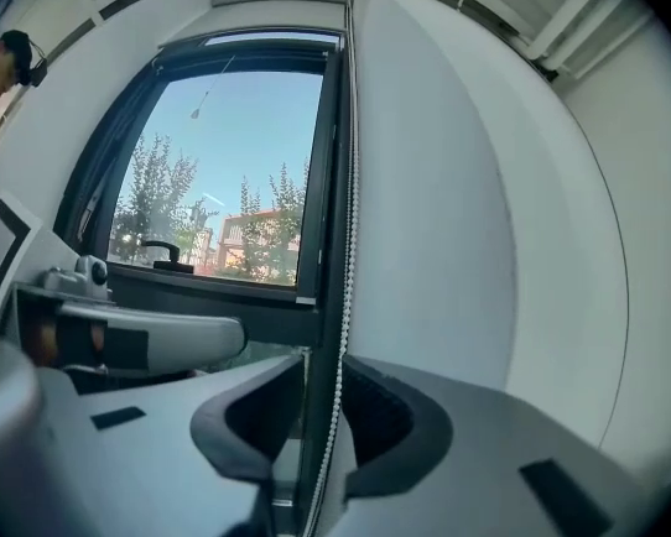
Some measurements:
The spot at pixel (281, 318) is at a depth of 298 millimetres.
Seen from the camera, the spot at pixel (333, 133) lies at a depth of 351 millimetres.
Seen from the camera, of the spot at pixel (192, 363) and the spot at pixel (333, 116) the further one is the spot at pixel (333, 116).
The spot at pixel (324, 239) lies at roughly 322 millimetres from the camera.
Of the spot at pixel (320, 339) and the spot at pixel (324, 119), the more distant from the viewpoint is the spot at pixel (324, 119).
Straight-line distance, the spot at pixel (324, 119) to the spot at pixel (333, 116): 21 millimetres.
